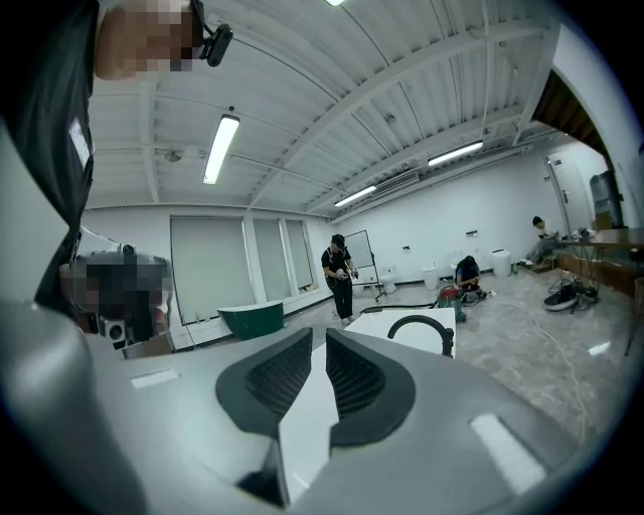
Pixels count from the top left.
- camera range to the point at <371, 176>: 119.7 inches.
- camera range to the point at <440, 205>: 132.1 inches.
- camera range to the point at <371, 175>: 118.7 inches.
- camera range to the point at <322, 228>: 209.8 inches.
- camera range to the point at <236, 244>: 132.3 inches.
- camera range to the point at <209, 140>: 57.5 inches.
